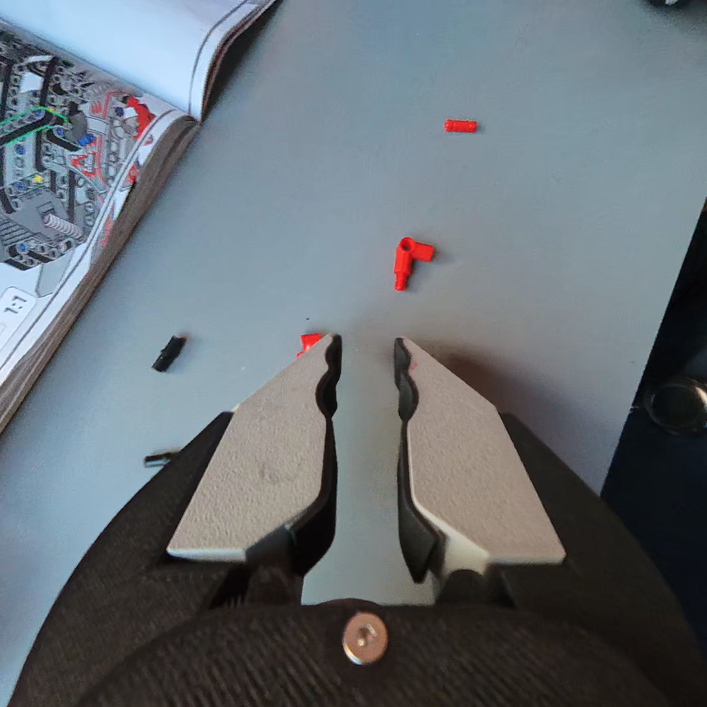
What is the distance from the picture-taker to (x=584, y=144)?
196 mm

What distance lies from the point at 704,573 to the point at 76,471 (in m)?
0.272

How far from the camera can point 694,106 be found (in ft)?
0.671

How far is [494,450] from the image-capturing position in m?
0.082

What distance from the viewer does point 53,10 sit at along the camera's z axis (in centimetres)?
17.6

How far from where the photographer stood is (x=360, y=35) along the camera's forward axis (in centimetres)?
20.0

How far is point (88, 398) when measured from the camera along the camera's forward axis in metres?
0.157

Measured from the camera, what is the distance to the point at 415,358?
4.54 inches

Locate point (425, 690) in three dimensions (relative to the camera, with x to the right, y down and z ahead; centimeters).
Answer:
(0.9, 4.1, 4.3)

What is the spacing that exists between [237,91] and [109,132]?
6.2 cm

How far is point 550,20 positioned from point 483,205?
118 millimetres

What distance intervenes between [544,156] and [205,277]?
0.576ft

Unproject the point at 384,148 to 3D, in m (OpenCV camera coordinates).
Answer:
(0.016, -0.098, 0.188)

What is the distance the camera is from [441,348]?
170 mm

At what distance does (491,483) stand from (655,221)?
0.194m

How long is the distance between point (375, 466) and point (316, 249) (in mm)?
100

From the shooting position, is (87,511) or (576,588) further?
(87,511)

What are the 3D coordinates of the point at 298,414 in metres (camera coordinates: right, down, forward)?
(-0.013, 0.016, 0.094)

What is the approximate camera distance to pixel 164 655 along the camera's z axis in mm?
47
